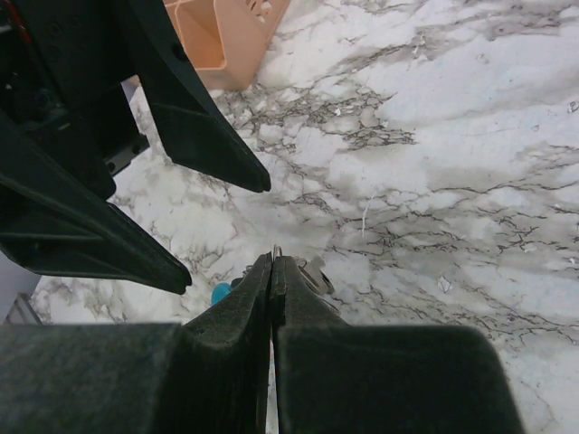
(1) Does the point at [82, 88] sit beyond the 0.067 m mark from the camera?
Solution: Yes
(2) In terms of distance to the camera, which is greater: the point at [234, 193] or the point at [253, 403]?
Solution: The point at [234, 193]
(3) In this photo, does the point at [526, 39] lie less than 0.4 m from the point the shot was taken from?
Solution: Yes
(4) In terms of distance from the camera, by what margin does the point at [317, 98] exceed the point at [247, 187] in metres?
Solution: 0.174 m
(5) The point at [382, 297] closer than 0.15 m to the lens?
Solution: No
